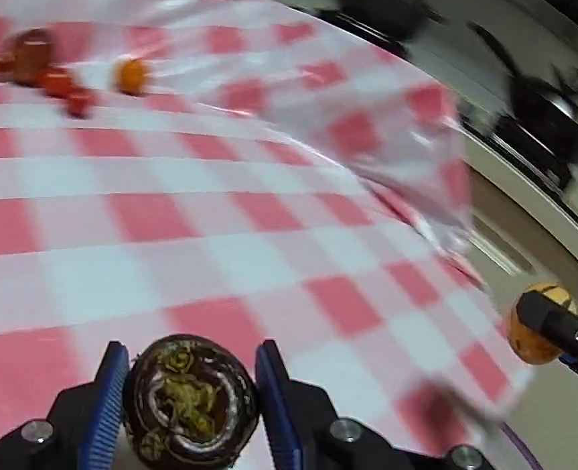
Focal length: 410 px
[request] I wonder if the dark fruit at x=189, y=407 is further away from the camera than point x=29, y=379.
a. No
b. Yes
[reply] a. No
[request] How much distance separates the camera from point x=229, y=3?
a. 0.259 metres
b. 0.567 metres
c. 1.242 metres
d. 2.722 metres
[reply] b. 0.567 metres
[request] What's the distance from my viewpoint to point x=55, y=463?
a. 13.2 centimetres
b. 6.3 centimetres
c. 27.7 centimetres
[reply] b. 6.3 centimetres
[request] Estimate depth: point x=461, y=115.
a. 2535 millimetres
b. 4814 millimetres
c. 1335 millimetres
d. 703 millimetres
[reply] d. 703 millimetres
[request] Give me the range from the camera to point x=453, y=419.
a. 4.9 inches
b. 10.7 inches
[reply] b. 10.7 inches
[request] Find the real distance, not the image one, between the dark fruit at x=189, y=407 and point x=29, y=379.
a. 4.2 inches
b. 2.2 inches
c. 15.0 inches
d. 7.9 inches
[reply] a. 4.2 inches
